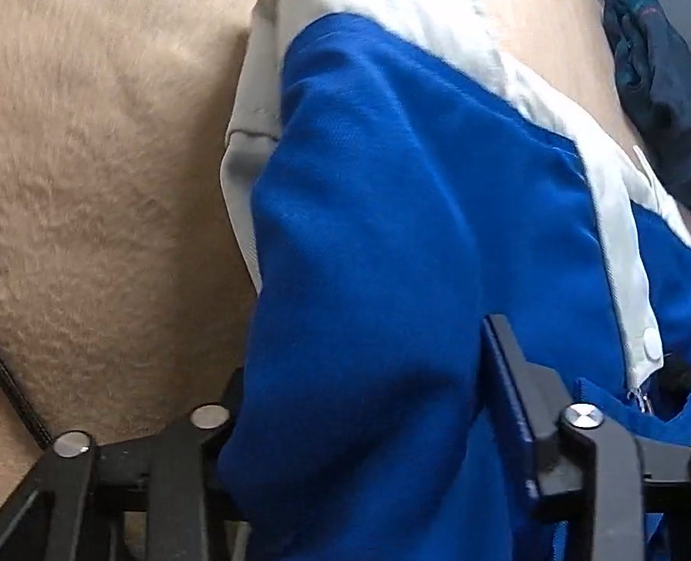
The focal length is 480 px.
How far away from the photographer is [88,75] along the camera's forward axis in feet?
0.362

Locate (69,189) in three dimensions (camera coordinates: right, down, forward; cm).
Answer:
(-7.1, -2.0, 10.5)

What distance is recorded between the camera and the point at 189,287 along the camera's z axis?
0.396ft

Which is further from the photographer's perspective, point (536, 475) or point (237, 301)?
point (237, 301)

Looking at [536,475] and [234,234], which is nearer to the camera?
[536,475]

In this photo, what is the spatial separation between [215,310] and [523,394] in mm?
79

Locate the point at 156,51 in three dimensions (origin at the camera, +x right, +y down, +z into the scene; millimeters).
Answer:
(-59, -67, 124)

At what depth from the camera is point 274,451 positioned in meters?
0.075

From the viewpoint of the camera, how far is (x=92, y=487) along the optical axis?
67 millimetres

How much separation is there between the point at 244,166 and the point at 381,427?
0.240 feet

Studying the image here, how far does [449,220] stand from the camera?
0.105 m

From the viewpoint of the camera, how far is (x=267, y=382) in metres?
0.079

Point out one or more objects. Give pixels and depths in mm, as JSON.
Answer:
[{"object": "tan bed", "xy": [8, 65], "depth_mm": 95}, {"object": "blue-and-white jacket", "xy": [392, 180], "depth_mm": 96}]

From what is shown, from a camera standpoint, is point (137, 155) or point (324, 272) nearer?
point (324, 272)

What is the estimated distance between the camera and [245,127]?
4.64 inches

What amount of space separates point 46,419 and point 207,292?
0.182 ft

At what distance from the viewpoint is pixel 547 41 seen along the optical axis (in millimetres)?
314

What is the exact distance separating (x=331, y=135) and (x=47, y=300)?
0.255ft
